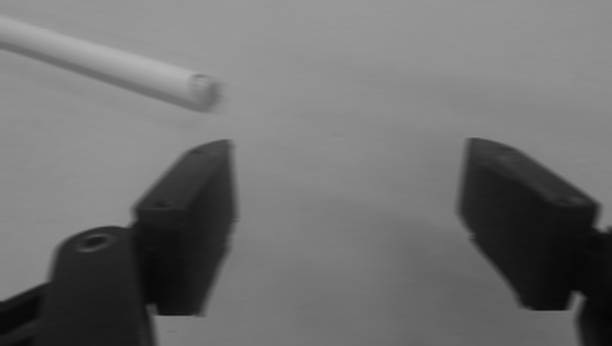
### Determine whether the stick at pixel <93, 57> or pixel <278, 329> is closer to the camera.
pixel <278, 329>

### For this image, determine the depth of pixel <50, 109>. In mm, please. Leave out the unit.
171

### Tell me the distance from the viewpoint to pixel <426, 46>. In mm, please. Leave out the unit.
162

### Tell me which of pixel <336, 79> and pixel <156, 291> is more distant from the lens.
pixel <336, 79>

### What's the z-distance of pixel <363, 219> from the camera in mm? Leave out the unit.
132

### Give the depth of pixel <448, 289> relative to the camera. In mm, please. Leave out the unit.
119

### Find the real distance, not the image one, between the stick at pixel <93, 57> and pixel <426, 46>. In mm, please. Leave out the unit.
153

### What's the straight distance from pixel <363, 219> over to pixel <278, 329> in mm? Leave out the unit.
47

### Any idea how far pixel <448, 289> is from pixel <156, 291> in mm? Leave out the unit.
90

